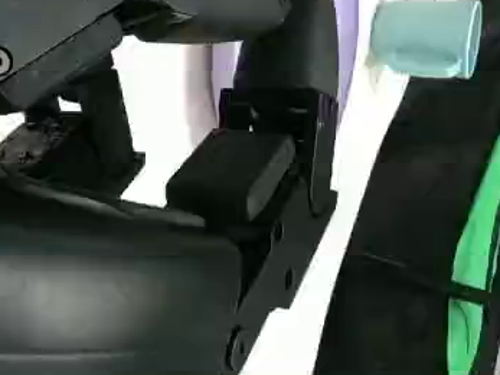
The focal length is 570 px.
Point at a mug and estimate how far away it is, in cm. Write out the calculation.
Location: (427, 38)
Edges: (371, 38), (480, 38)
Size in pixels = 480 − 371 = 109 px
Actual size ≈ 11.1 cm
Distance from the camera = focal length × actual size / size in pixels = 570 × 11.1 / 109 = 58.0 cm
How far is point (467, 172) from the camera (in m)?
0.94
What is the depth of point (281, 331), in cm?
47.7
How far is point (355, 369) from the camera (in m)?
0.86
